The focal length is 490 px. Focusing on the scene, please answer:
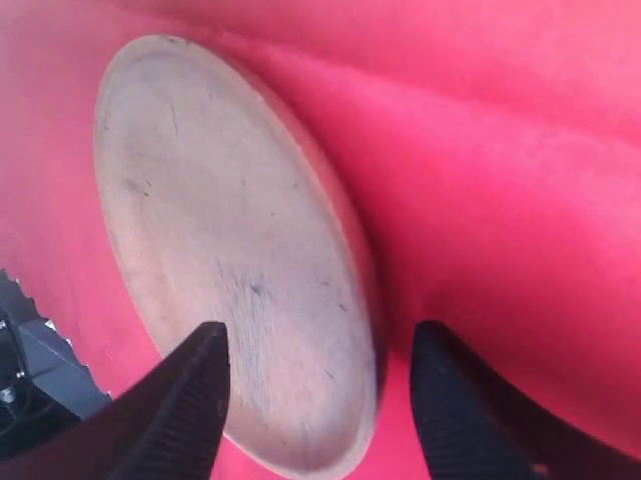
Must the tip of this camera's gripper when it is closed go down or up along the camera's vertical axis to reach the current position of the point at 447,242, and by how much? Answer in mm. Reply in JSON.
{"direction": "up", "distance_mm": 29}

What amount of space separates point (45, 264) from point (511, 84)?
37.5cm

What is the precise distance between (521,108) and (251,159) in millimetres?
76

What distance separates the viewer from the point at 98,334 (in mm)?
334

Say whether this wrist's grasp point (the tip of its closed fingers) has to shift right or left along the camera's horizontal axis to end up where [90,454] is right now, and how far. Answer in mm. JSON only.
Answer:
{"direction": "left", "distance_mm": 31}

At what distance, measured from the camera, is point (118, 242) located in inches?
8.67

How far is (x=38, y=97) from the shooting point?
26.5cm

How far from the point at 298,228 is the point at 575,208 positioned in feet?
0.229

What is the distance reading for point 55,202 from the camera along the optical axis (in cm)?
30.4

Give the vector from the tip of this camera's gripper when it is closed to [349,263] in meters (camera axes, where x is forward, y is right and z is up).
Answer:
(0.002, 0.006, 0.023)

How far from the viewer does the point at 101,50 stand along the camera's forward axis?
7.75 inches

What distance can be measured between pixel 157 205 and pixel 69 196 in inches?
4.66

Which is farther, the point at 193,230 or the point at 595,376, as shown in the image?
the point at 193,230

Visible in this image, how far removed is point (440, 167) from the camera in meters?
0.103

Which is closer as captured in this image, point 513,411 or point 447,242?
point 513,411

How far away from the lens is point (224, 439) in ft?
0.751

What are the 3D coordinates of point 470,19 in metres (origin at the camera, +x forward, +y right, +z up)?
(0.088, 0.027, 0.036)

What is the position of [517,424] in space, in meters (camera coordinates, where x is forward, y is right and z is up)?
(0.075, 0.030, -0.031)

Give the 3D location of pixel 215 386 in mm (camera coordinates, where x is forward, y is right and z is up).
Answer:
(105, -22, -35)

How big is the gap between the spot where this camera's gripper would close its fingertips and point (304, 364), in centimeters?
3.7

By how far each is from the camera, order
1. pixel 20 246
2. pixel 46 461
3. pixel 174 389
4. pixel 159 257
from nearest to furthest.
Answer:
pixel 46 461
pixel 174 389
pixel 159 257
pixel 20 246

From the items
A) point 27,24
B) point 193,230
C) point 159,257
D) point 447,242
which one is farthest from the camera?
point 27,24

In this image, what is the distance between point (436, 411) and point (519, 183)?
48 mm

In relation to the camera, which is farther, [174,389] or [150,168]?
[150,168]

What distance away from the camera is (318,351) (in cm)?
14.7

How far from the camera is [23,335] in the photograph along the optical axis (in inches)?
21.01

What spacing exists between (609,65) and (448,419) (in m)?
0.066
